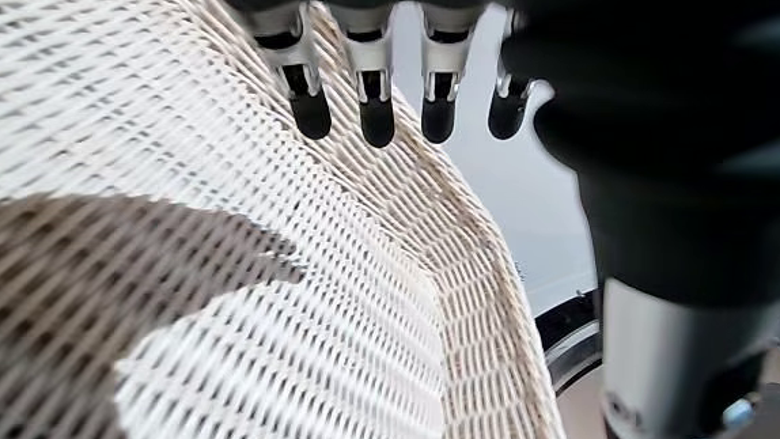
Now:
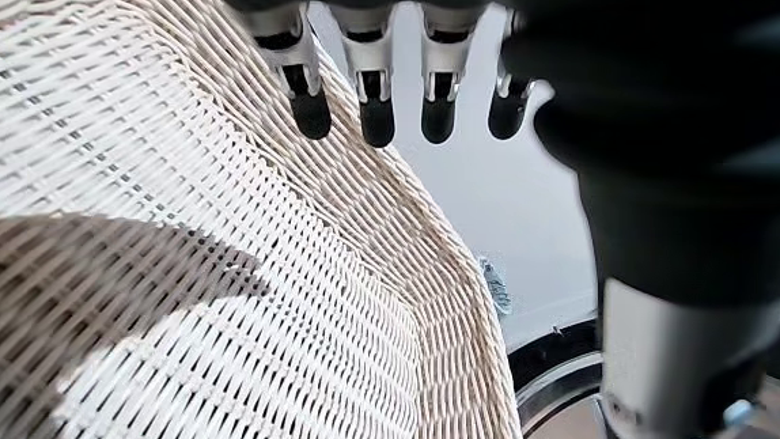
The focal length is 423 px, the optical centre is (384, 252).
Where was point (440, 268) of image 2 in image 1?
[461, 232]
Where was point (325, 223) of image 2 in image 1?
[343, 189]
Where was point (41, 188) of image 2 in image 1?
[59, 139]
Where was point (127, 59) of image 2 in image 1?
[136, 14]
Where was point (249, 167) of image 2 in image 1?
[265, 130]
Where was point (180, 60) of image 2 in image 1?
[188, 18]
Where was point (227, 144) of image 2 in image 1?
[242, 106]
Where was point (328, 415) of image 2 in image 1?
[360, 373]
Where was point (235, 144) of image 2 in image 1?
[250, 106]
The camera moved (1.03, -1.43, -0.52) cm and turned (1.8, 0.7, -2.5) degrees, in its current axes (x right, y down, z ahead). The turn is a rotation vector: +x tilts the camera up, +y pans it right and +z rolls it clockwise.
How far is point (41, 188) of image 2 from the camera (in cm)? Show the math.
Same point in image 1: (59, 139)
Lens distortion: small
Corrected for the turn = (59, 139) rotated by (-1.8, -0.7, 2.5) degrees = (58, 138)
Disparity in y = 138 − 188 = -50 px
Pixels from centre = 138 − 252 = -114 px
Depth = (focal length × move down − pixels from centre × move ahead) ÷ disparity = (423 × (-1.43) − (-114) × (-0.52)) ÷ (-50) = (-604.89 − 59.28) ÷ (-50) = -664.17 ÷ (-50) = 13.3 cm
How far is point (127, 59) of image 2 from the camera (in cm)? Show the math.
Same point in image 1: (136, 14)
Lens distortion: small
Corrected for the turn = (136, 14) rotated by (-1.8, -0.7, 2.5) degrees = (144, 19)
Disparity in y = 19 − 59 = -40 px
Pixels from centre = 19 − 252 = -233 px
Depth = (focal length × move down − pixels from centre × move ahead) ÷ disparity = (423 × (-1.43) − (-233) × (-0.52)) ÷ (-40) = (-604.89 − 121.16) ÷ (-40) = -726.05 ÷ (-40) = 18.2 cm
